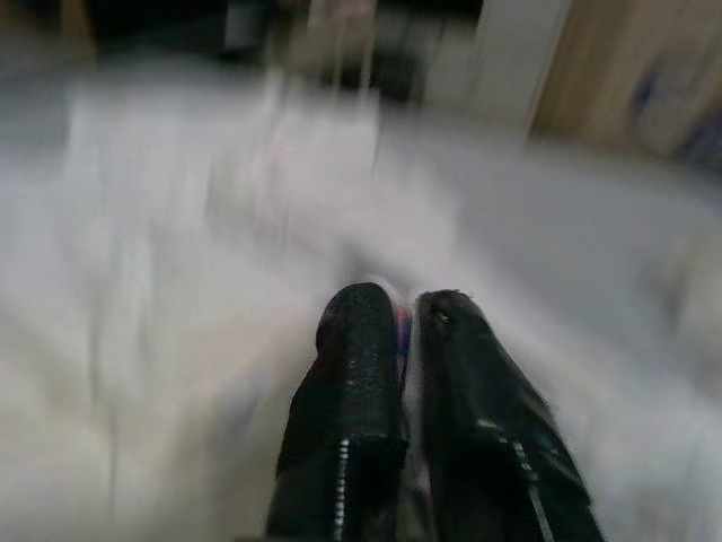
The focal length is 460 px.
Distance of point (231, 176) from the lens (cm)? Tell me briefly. I'd say 40.8 centimeters.
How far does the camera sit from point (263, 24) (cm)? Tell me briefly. The camera is 88.0 centimeters from point (263, 24).
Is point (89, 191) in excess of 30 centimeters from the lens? Yes
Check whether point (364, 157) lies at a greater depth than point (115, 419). Yes
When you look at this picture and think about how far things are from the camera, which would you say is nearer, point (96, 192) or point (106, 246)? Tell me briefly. Point (106, 246), it seems.
